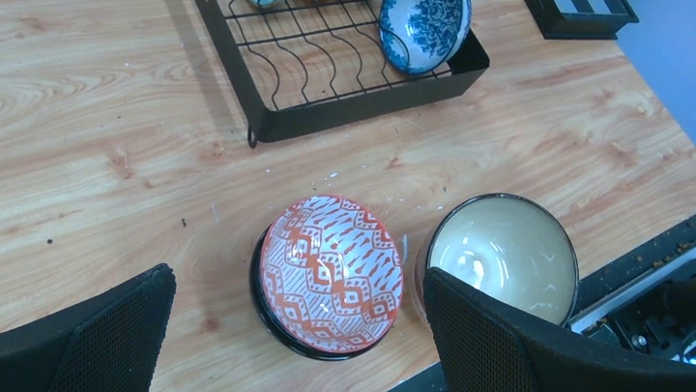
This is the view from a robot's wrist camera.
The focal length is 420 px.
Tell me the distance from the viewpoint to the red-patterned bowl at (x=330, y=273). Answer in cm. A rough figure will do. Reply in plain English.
From where the picture was taken, the red-patterned bowl at (x=330, y=273) is about 31 cm away.
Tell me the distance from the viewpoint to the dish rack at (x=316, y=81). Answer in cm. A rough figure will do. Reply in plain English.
From where the picture was taken, the dish rack is about 48 cm away.
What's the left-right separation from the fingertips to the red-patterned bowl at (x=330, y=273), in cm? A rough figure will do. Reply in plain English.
The left-right offset of the red-patterned bowl at (x=330, y=273) with respect to the end effector is 2 cm right.
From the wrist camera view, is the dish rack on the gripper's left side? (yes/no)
No
